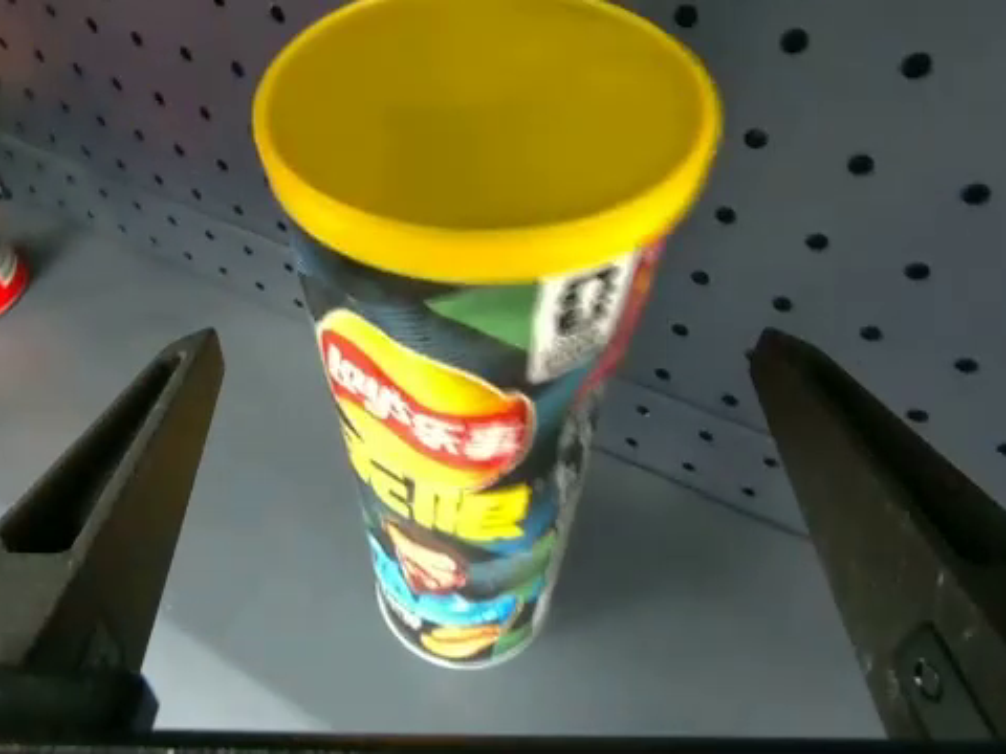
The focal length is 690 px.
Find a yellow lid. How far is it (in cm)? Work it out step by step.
Location: (489, 128)
Edges: (256, 141), (715, 141)
Size in pixels = 715 - 256 = 459 px
Physical size ≈ 6.3 cm
Depth = focal length · physical size / size in pixels = 690 · 6.3 / 459 = 9.5 cm
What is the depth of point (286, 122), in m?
0.095
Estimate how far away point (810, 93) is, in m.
0.168
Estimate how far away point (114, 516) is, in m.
0.083
